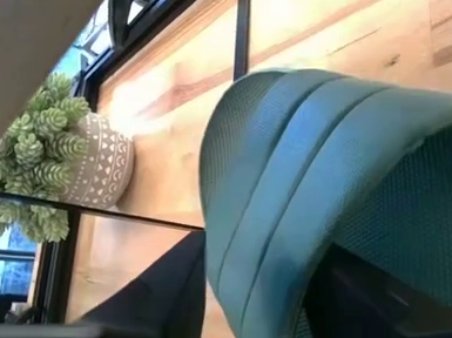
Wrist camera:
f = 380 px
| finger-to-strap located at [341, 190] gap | 3.5 cm |
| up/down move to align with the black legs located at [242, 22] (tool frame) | up 6.6 cm |
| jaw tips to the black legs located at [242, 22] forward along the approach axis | 19.7 cm |
